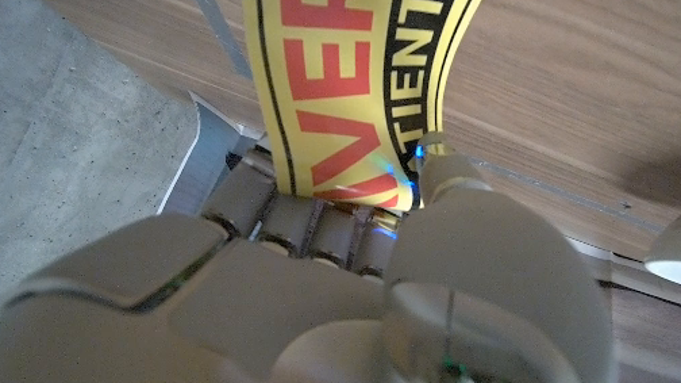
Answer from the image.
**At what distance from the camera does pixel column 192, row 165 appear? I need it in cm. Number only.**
47.0

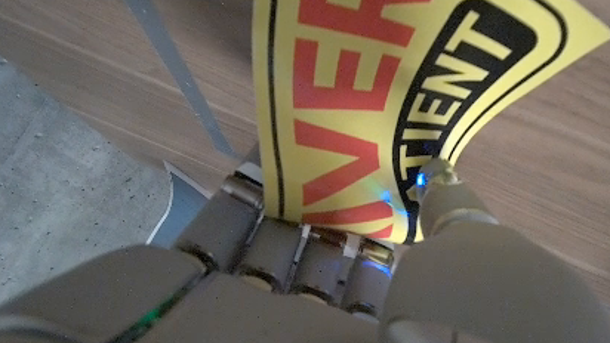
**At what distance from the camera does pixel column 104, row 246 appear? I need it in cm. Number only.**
61.0

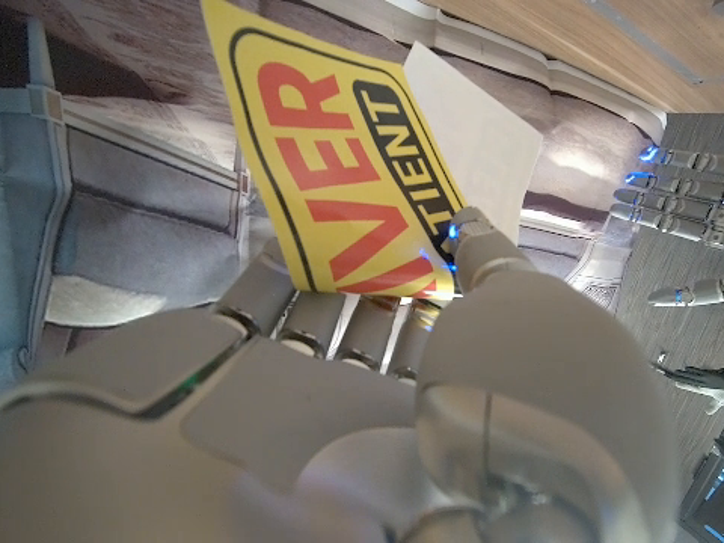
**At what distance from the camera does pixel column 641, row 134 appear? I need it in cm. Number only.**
65.3

